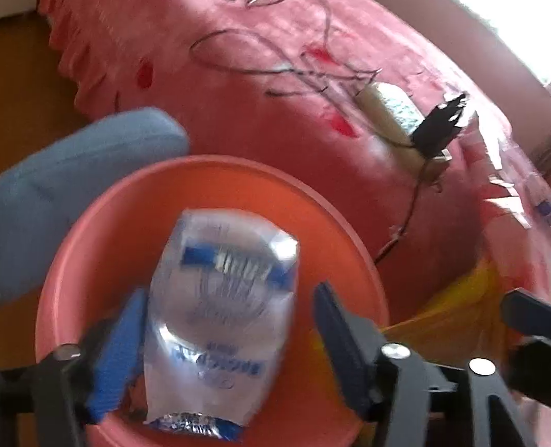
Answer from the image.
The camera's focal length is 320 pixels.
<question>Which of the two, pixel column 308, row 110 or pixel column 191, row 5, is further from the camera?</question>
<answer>pixel column 191, row 5</answer>
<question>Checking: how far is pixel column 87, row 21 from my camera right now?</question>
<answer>49.5 centimetres</answer>
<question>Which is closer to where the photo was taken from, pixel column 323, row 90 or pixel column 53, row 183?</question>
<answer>pixel column 53, row 183</answer>
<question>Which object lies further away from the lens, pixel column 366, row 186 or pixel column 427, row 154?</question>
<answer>pixel column 427, row 154</answer>
